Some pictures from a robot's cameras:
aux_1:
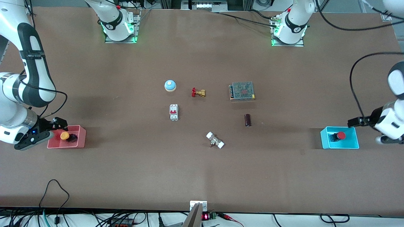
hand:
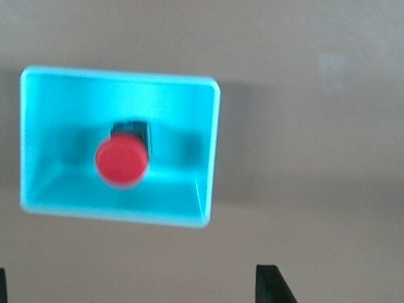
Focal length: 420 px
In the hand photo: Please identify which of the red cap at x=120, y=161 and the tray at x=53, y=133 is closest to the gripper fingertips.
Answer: The red cap.
